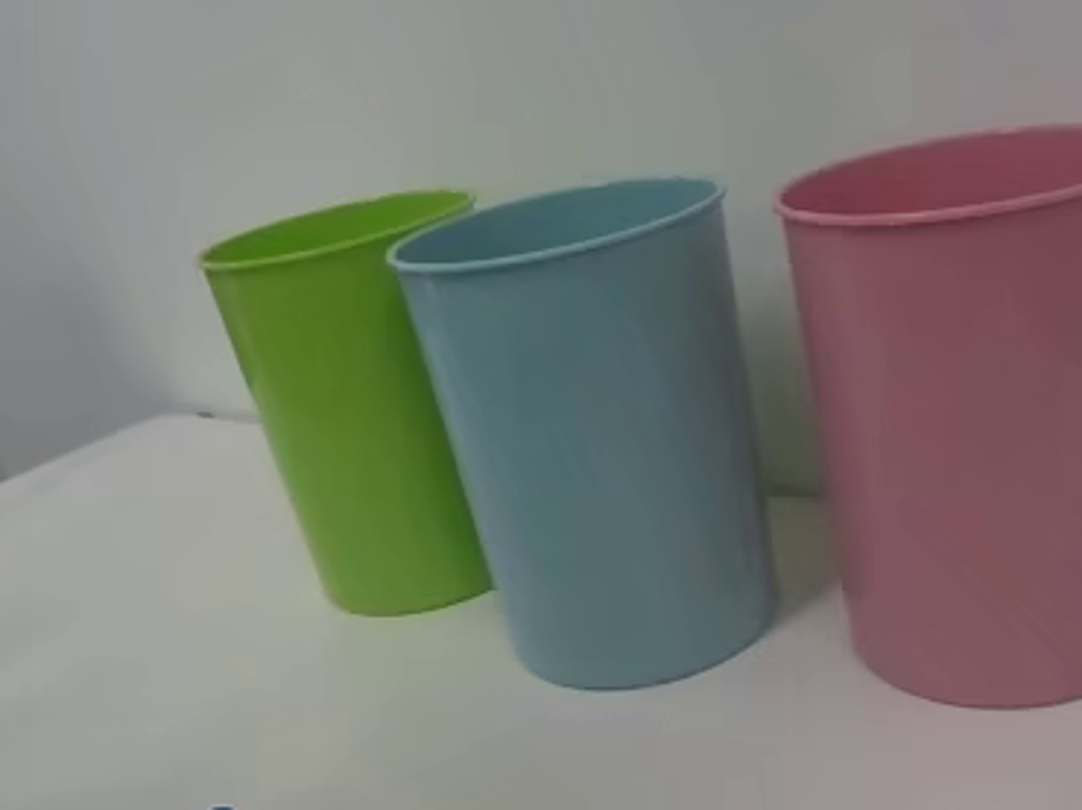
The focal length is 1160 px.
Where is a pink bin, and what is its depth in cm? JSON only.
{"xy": [986, 440], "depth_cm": 45.7}
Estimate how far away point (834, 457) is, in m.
0.512
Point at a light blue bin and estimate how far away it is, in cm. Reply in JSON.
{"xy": [603, 440], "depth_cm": 52.3}
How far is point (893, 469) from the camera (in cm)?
48.2
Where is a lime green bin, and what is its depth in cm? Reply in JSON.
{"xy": [346, 407], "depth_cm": 64.2}
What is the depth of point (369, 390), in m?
0.638
